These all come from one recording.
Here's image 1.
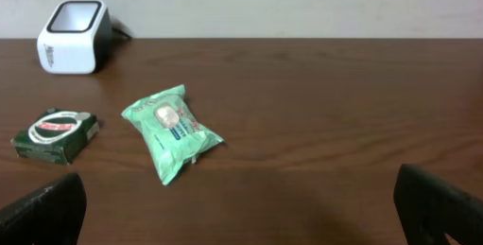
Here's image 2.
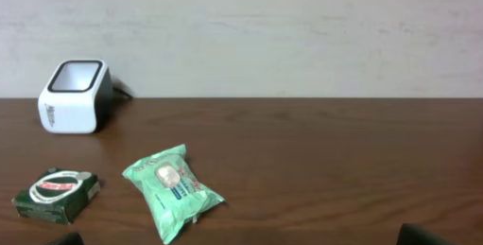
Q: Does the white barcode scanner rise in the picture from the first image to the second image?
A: No.
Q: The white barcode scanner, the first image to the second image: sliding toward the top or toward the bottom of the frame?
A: Toward the bottom.
